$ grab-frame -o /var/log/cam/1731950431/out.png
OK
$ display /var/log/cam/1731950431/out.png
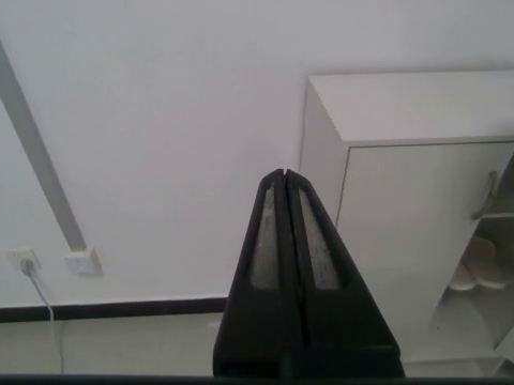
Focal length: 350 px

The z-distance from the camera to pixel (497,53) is 802 millimetres.
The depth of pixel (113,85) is 792 millimetres.
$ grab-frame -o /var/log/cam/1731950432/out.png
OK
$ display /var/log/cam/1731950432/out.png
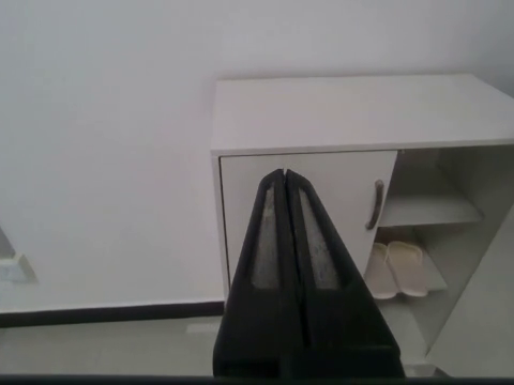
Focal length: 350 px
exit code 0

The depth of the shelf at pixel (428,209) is 810 millimetres.
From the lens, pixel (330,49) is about 771 millimetres away.
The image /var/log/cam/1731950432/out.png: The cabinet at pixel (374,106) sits 657 millimetres from the camera.
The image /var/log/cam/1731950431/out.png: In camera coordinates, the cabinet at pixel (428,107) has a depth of 638 millimetres.
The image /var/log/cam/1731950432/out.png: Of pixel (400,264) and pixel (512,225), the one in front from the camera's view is pixel (512,225).
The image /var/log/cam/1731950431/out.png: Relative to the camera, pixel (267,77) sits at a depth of 801 millimetres.
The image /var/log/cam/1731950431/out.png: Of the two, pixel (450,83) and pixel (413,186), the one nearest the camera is pixel (413,186).
